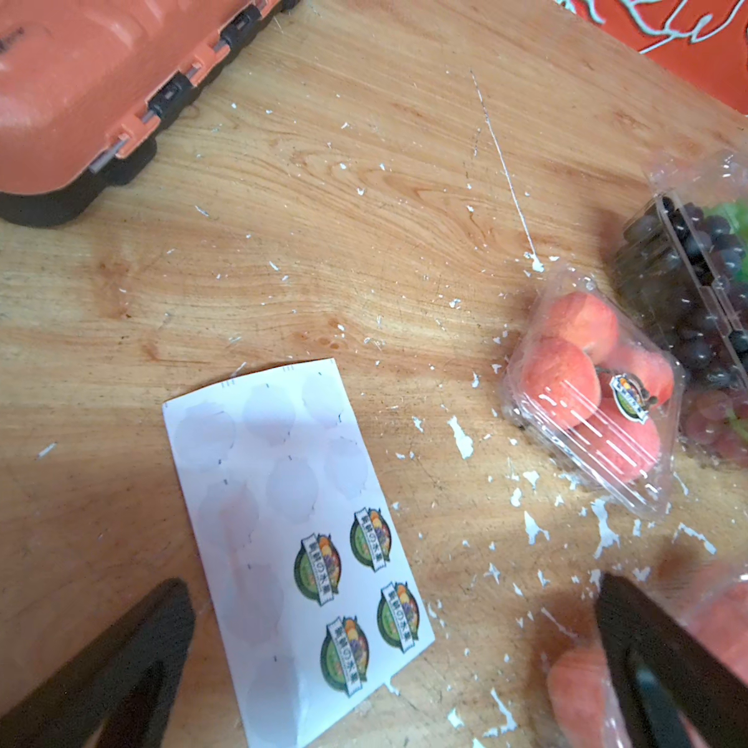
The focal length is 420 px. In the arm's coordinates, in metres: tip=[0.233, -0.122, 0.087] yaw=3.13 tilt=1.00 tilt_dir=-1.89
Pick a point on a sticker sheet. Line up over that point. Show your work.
Sticker sheet: pixel (277, 517)
Where the gripper would land: (306, 592)
Offset right in the image ≈ -0.013 m
Offset up in the image ≈ 0.025 m
Image right, in the arm's axes = (cos(yaw), sin(yaw)) = (cos(3.13), sin(3.13)) = (-1.000, 0.012)
Image up, in the arm's axes = (-sin(yaw), cos(yaw)) = (-0.012, -1.000)
Move = offset right × image right + offset up × image up = -0.013 × (-1.000, 0.012) + 0.025 × (-0.012, -1.000) = (0.013, -0.025) m
Goal = tip + move = (0.233, -0.122) + (0.013, -0.025) = (0.246, -0.147) m
Length of the move = √(0.013² + (-0.025)²) = 0.028 m
Already lined up (within 0.02 m)? 0.028 ≥ 0.02, so no
